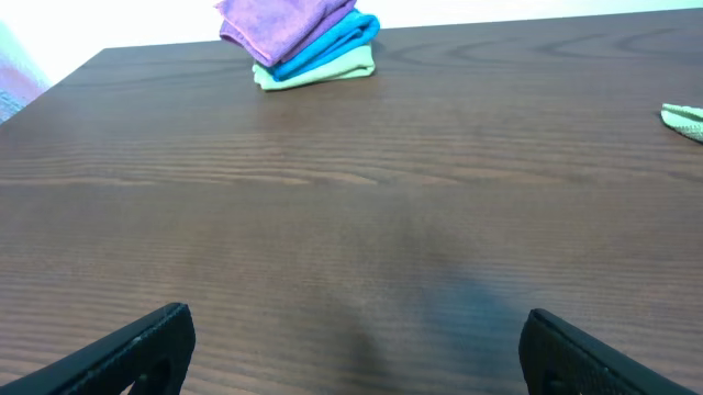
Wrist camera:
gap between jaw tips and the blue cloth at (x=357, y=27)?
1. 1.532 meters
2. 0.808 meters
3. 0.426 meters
3
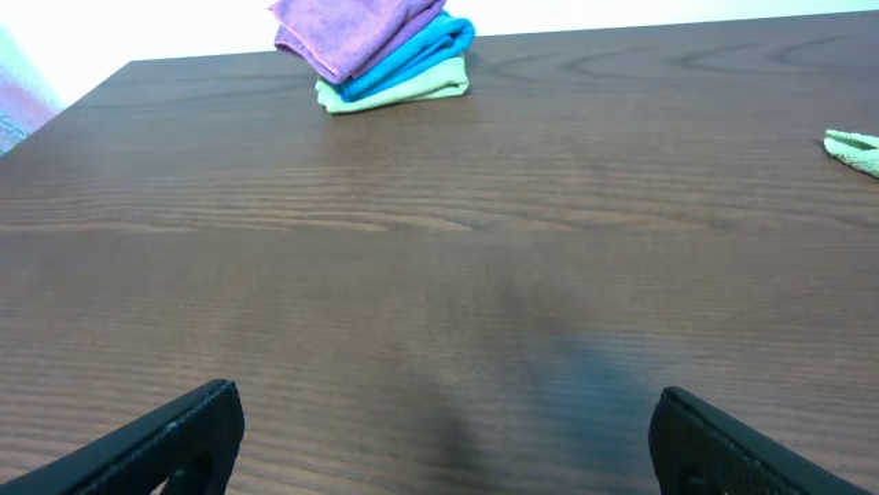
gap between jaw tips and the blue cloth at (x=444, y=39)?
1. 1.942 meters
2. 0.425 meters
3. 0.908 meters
2
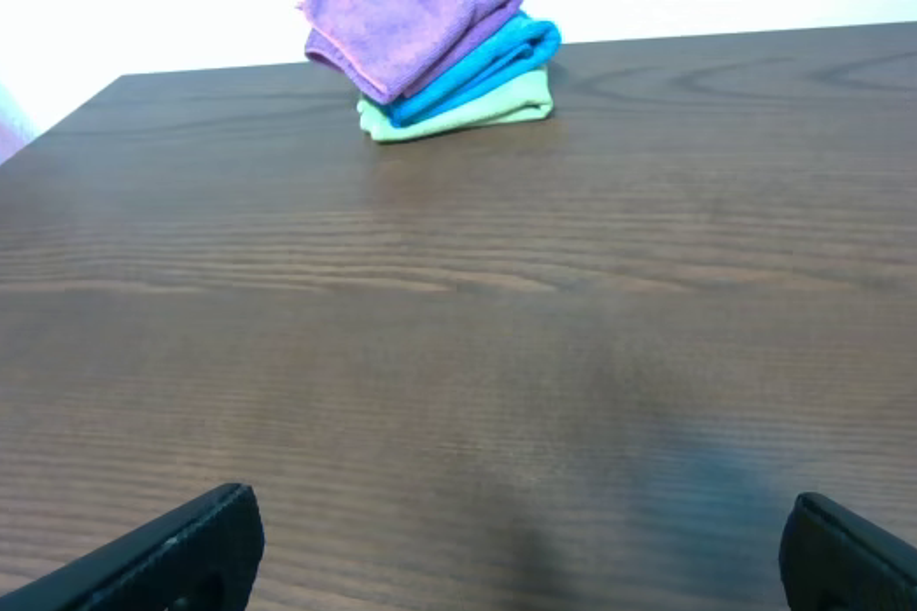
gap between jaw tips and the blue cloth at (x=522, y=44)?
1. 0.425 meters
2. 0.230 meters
1
